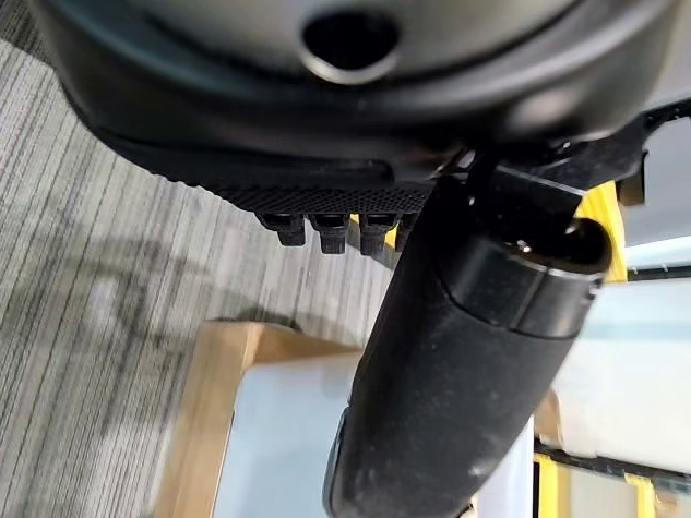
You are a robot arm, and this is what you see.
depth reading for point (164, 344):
0.566 metres
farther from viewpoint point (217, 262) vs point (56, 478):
point (217, 262)
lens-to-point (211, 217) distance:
0.638 metres
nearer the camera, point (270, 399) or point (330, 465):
point (330, 465)
